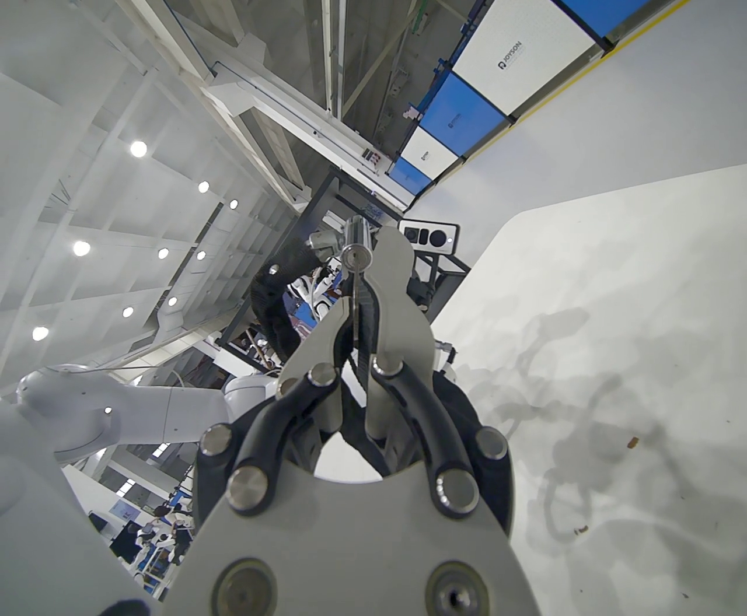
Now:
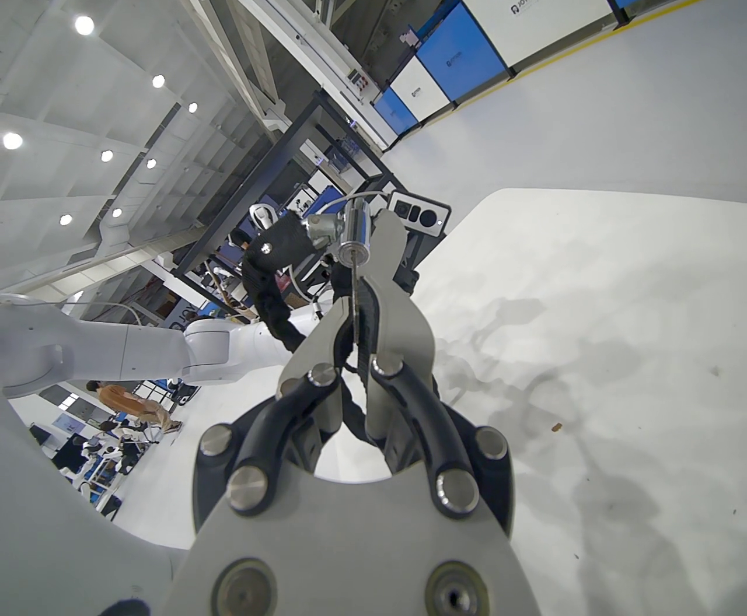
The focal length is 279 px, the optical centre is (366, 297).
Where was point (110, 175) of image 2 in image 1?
[166, 270]
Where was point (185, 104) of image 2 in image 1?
[227, 202]
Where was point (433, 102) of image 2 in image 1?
[443, 161]
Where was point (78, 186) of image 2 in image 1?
[139, 282]
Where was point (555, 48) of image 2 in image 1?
[547, 88]
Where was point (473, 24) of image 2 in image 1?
[466, 87]
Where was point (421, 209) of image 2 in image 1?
[429, 230]
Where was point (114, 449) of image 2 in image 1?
[167, 537]
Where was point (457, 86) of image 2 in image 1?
[463, 142]
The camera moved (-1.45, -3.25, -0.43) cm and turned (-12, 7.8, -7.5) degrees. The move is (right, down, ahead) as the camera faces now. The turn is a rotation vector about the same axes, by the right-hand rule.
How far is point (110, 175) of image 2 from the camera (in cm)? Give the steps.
Same point in image 1: (166, 270)
Lens distortion: too large to triangulate
Depth by eye ≈ 441.7 cm
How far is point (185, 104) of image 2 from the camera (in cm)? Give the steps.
Same point in image 1: (227, 202)
Lens distortion: too large to triangulate
Depth by eye ≈ 484.4 cm
